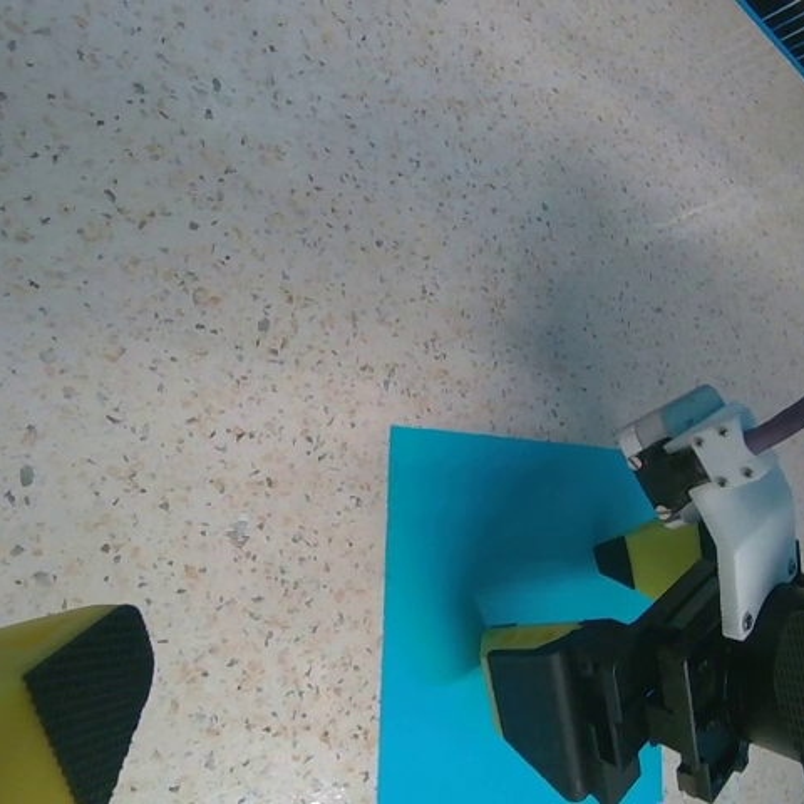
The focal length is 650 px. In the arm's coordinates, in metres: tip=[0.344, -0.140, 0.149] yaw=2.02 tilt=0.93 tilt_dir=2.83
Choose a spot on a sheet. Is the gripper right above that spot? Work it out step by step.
Sheet: pixel (453, 518)
Where the gripper would land: (150, 565)
Gap right in the image ≈ 0.120 m
Gap up in the image ≈ 0.012 m
Image right, in the arm's axes = (cos(yaw), sin(yaw)) = (cos(2.02), sin(2.02)) = (-0.434, 0.901)
Image up, in the arm's axes = (-sin(yaw), cos(yaw)) = (-0.901, -0.434)
Move = gap right × image right + gap up × image up = 0.120 × (-0.434, 0.901) + 0.012 × (-0.901, -0.434) = (-0.063, 0.103) m
Goal = tip + move = (0.344, -0.140) + (-0.063, 0.103) = (0.281, -0.037) m
Distance to move = √((-0.063)² + 0.103²) = 0.121 m
Lined up (within 0.02 m)? 0.121 ≥ 0.02, so no
